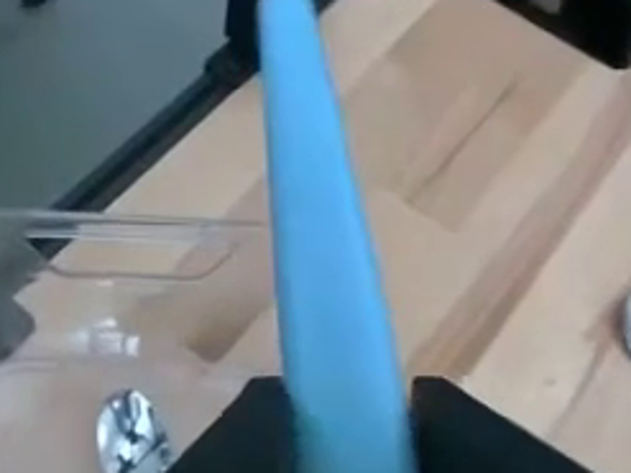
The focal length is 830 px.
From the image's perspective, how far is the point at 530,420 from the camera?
38.1 cm

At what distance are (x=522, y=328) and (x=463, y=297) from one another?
0.104ft

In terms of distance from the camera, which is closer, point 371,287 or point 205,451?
point 205,451

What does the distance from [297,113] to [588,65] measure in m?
0.427

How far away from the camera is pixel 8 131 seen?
4.529ft

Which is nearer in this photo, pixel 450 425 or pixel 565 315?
pixel 450 425

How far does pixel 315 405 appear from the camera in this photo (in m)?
0.095

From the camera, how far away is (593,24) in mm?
211

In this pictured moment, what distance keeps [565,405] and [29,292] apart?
255 mm

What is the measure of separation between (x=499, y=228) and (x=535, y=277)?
0.031m

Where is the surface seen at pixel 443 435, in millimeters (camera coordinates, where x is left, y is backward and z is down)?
(-14, -88, 21)

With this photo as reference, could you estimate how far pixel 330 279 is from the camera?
105 mm

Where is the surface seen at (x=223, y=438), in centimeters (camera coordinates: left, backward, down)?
(0.9, -8.3, 2.1)

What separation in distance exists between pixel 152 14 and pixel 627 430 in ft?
4.482

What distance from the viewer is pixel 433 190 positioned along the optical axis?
1.439ft

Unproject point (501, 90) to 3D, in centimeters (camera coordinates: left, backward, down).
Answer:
(-10.6, -48.3, -8.3)

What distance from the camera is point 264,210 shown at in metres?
0.416

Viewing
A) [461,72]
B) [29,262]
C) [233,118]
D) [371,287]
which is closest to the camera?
[371,287]

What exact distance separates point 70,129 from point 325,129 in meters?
1.364

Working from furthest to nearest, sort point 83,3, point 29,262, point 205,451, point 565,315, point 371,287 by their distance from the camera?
point 83,3 → point 565,315 → point 29,262 → point 371,287 → point 205,451

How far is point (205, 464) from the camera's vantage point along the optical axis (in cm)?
7.6

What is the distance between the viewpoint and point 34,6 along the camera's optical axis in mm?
1530

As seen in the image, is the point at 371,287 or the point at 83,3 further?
the point at 83,3
